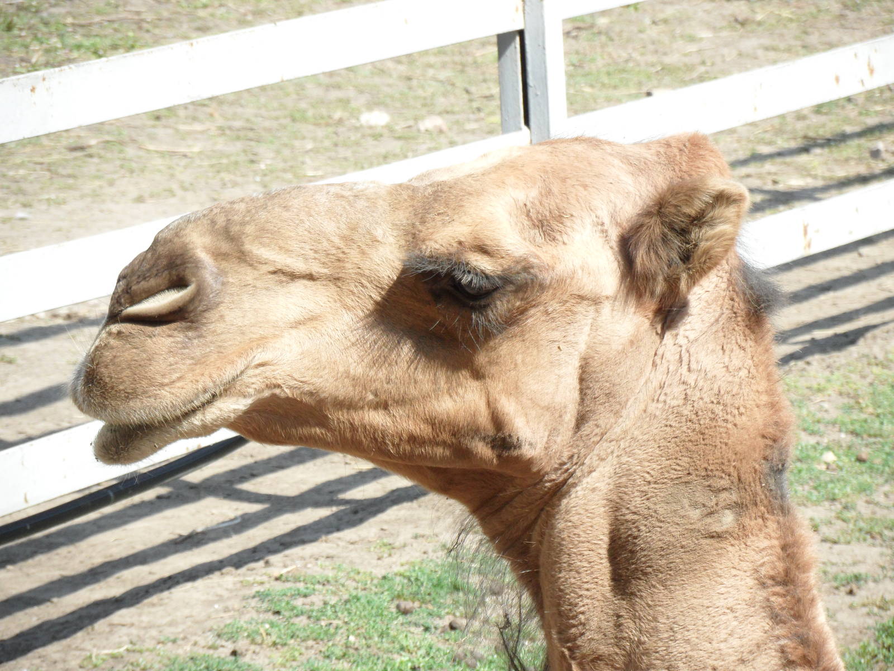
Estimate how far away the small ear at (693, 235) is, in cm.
570.0
